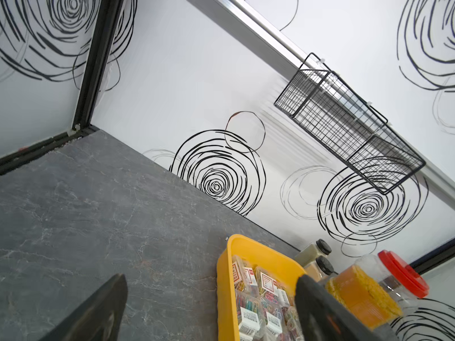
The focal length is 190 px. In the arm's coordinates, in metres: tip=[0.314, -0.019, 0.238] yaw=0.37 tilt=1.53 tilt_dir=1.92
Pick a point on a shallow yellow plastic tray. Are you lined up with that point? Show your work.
Shallow yellow plastic tray: at (257, 253)
Where the gripper would land if lowered vertically: below the image
Error right in the image ≈ 0.238 m
Error up in the image ≈ 0.240 m
Image right, in the arm's axes = (cos(yaw), sin(yaw)) = (cos(0.37), sin(0.37)) = (0.932, 0.362)
Image up, in the arm's axes = (-sin(yaw), cos(yaw)) = (-0.362, 0.932)
Move = error right · image right + error up · image up = 0.238 · (0.932, 0.362) + 0.240 · (-0.362, 0.932) = (0.135, 0.310) m
New position = tip + move = (0.314, -0.019) + (0.135, 0.310) = (0.449, 0.291) m
Length of the move = √(0.135² + 0.310²) = 0.338 m
Lined up (within 0.02 m)? 0.338 ≥ 0.02, so no
